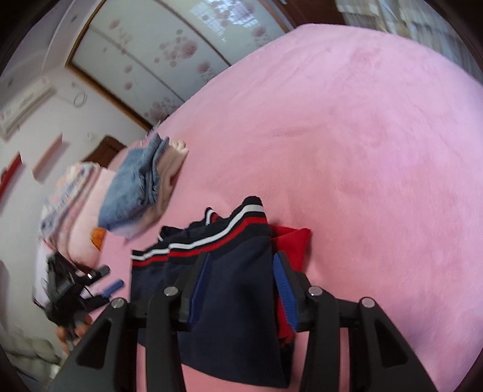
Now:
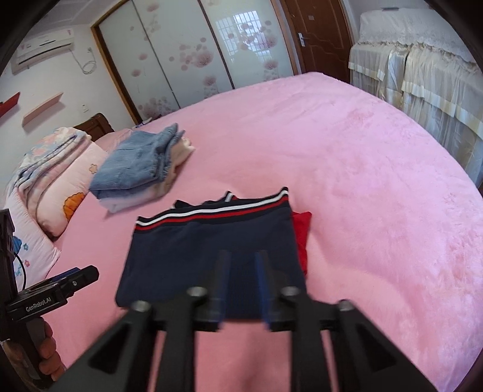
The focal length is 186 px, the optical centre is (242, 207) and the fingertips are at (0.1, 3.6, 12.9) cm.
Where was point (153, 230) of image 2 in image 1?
[146, 268]
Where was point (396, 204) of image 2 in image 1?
[445, 195]
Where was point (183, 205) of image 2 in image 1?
[171, 232]
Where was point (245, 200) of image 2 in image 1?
[222, 221]
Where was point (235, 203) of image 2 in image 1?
[211, 228]
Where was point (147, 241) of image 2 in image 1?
[144, 279]
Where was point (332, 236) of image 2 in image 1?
[344, 269]
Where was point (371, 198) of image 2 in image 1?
[405, 189]
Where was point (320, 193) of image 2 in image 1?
[324, 191]
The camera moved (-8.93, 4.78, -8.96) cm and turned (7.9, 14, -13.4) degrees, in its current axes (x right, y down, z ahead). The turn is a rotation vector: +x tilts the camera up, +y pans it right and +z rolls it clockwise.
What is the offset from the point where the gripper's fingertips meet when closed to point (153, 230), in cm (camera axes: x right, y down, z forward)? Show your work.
In image 1: (146, 268)
Lens distortion: too large to triangulate
Depth ~ 32.2 cm
Right of the camera ~ -16.8 cm
Down from the camera ~ 4.3 cm
From the fingertips = (right, down, depth) - fingertips = (-16.8, 4.3, 32.2) - (0.1, 3.6, 12.9) = (-16.9, 0.7, 19.3) cm
Would closing now pinch that exact spot? no
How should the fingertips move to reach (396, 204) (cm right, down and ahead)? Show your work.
In image 1: (445, 195)
Lens distortion: too large to triangulate
Depth ~ 21.5 cm
Right of the camera ~ 24.2 cm
Down from the camera ~ -0.5 cm
From the fingertips = (right, down, depth) - fingertips = (24.2, -0.5, 21.5) - (0.1, 3.6, 12.9) = (24.1, -4.1, 8.6) cm
Would closing now pinch that exact spot? no
